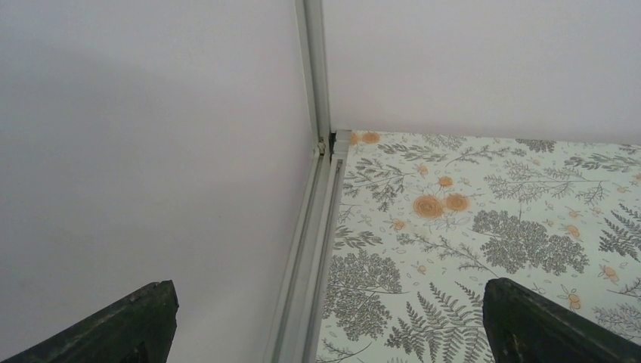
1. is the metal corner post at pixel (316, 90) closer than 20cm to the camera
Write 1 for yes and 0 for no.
0
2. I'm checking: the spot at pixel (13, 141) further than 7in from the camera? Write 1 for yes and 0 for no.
0
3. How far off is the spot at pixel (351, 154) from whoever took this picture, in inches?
20.8in.
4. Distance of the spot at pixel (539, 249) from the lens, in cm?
39.7cm or so.
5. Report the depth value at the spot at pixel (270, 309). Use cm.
39.3cm.
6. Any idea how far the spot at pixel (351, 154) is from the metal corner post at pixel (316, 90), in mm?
Around 115mm.
